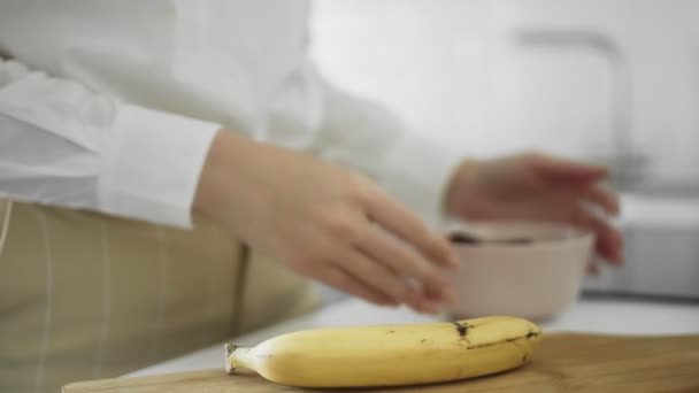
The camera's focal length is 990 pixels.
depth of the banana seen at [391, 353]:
58.2 centimeters
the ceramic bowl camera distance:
79.6 centimeters
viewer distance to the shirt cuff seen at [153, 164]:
68.6 centimeters
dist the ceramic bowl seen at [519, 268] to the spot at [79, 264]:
34.2 centimeters
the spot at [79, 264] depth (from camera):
73.4 centimeters
